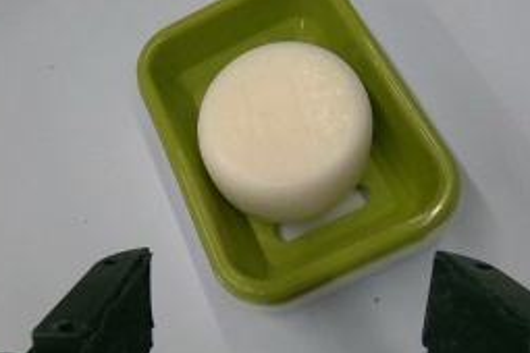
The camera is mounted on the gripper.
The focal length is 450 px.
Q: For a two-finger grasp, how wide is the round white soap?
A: 6.2 cm
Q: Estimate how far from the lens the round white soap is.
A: 15.9 cm
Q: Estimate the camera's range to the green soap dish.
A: 17.5 cm
